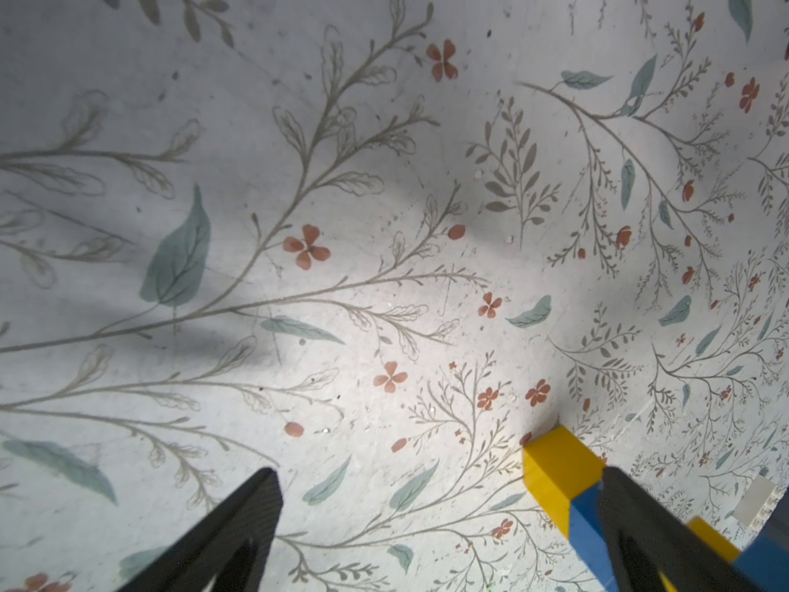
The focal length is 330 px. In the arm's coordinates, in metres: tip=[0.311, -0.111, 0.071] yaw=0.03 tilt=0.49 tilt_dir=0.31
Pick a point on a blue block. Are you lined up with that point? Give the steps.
Blue block: at (586, 539)
Where the gripper would land: (377, 381)
Gap right in the picture ≈ 0.087 m
Gap up in the picture ≈ -0.083 m
Picture right, in the arm's axes = (cos(yaw), sin(yaw)) = (cos(0.03), sin(0.03)) = (1.000, 0.030)
Picture up, in the arm's axes = (-sin(yaw), cos(yaw)) = (-0.030, 1.000)
Move = gap right × picture right + gap up × picture up = 0.087 × (1.000, 0.030) + (-0.083) × (-0.030, 1.000) = (0.089, -0.080) m
New position = tip + move = (0.311, -0.111) + (0.089, -0.080) = (0.400, -0.191) m
Distance to move = √(0.089² + (-0.080)²) = 0.120 m
Lined up (within 0.02 m)? 0.120 ≥ 0.02, so no
